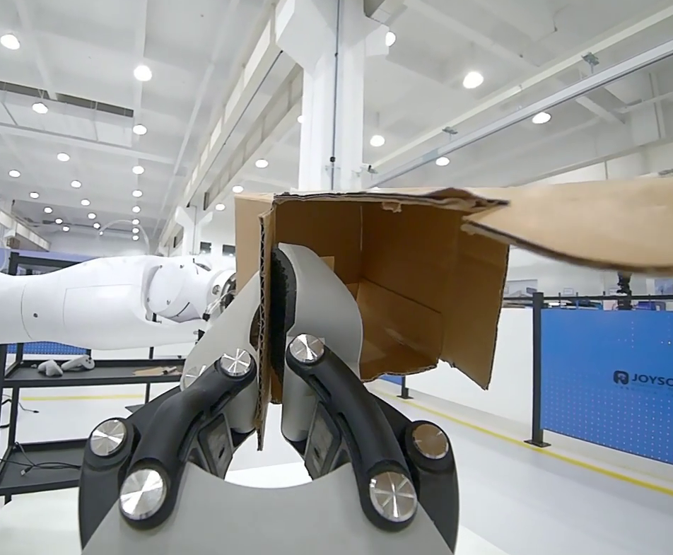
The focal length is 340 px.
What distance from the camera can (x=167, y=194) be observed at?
5113 mm

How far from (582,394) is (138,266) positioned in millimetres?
3113

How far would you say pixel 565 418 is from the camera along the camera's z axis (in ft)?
8.930

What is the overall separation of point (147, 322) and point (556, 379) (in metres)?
3.143

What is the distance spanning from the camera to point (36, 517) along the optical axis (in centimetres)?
36.7

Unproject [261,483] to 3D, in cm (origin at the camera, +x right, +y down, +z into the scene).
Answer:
(-12.5, 33.2, 52.9)

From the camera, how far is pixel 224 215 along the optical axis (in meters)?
5.168

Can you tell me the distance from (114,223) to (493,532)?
562.8 cm

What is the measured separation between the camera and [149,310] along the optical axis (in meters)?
0.385

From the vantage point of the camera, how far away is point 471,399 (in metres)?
3.397

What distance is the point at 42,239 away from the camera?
4347 millimetres

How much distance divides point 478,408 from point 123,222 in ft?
17.509

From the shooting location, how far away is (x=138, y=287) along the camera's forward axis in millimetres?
379

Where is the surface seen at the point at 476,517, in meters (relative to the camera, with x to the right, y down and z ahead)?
(0.675, 1.184, 1.752)

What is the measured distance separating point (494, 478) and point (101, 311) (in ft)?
8.132

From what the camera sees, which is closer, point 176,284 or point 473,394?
point 176,284

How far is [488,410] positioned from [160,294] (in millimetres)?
3483

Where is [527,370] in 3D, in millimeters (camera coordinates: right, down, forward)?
(1527, 777, 3010)

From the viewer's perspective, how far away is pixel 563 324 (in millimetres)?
2772
